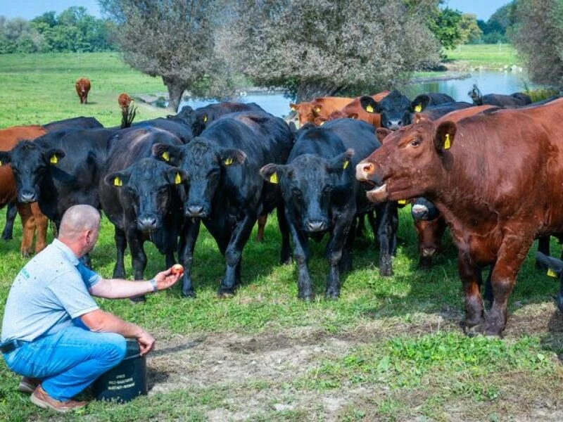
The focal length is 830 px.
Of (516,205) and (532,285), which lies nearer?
(516,205)

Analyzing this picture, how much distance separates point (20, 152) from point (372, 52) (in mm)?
23992

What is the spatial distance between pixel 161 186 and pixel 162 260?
8.47 ft

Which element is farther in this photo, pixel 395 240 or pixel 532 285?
pixel 395 240

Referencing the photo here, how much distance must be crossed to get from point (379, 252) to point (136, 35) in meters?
30.8

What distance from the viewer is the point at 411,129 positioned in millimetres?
6828

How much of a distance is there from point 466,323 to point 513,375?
3.95 feet

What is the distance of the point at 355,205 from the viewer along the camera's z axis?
9.23 meters

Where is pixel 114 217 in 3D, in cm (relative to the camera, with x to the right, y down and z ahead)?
(-197, 8, 980)

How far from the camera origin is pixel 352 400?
5.72 meters

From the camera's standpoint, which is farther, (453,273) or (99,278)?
(453,273)

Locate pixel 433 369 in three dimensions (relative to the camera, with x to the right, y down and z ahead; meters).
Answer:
(1.13, 1.18, 6.19)

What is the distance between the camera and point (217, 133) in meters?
9.90

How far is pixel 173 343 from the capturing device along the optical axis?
289 inches

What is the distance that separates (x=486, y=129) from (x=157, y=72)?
33.6m

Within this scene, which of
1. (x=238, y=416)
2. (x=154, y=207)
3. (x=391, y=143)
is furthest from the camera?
(x=154, y=207)

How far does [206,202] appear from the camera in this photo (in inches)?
344

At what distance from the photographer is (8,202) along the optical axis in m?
11.9

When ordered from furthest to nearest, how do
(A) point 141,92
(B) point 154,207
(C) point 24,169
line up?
(A) point 141,92
(C) point 24,169
(B) point 154,207

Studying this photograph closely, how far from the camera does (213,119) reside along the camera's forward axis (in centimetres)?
1514

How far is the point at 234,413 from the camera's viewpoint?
5.60 m

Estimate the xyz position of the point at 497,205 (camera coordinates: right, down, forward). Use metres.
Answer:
(1.78, -0.05, 6.86)

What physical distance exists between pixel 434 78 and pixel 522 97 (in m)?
52.5
